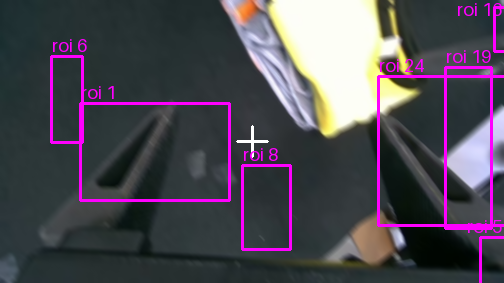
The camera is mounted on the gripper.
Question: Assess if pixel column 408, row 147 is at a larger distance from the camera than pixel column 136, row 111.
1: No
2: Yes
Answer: 1: No

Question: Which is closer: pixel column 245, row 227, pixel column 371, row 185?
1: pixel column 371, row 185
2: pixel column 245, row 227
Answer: 2: pixel column 245, row 227

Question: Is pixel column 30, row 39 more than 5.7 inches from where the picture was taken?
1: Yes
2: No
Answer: 1: Yes

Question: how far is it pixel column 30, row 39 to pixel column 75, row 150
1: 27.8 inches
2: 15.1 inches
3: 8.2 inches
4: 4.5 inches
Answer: 4: 4.5 inches

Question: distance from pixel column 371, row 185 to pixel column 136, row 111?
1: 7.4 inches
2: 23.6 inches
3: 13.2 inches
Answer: 3: 13.2 inches

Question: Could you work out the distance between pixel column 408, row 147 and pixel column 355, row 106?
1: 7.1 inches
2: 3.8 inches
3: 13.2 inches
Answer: 1: 7.1 inches

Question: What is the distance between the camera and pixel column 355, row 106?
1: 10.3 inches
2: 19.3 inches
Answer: 1: 10.3 inches

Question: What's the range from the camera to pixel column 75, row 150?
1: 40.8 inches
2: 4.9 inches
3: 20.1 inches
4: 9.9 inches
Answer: 4: 9.9 inches

